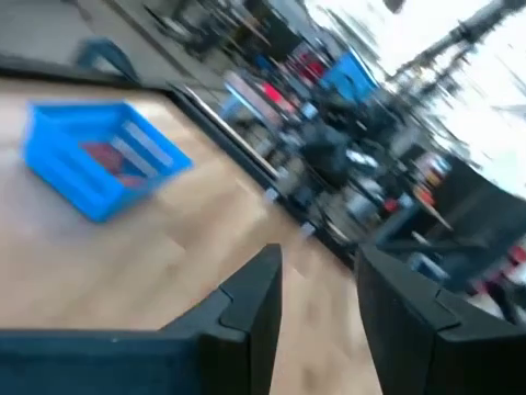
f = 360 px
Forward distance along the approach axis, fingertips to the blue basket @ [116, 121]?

13.4 inches.

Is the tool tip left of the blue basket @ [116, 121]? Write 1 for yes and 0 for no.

0

